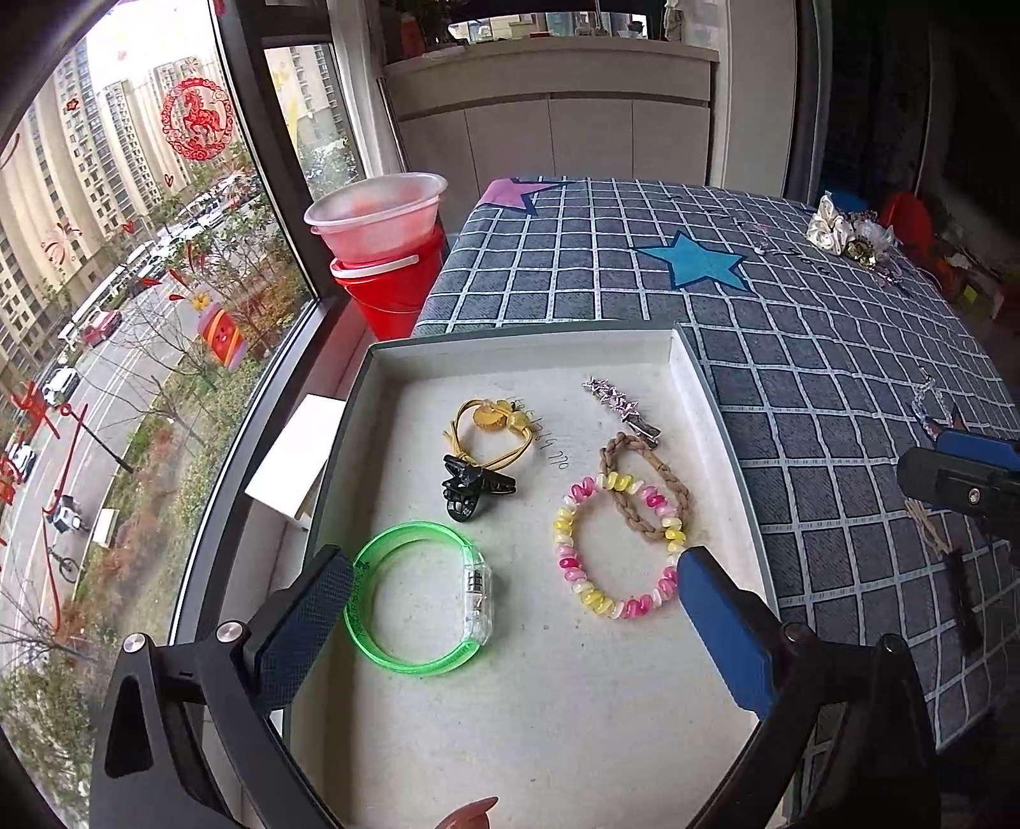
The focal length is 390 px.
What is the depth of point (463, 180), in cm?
123.2
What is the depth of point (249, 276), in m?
0.78
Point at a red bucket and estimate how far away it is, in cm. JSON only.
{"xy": [391, 292], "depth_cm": 95.8}
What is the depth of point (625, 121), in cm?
98.7
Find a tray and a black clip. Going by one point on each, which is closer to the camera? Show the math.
Tray: pixel (590, 720), depth ~ 13.5 cm
Black clip: pixel (462, 490), depth ~ 19.4 cm
Compare the depths: 13.5 < 19.4
Answer: tray
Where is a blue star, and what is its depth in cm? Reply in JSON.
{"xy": [692, 263], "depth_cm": 33.9}
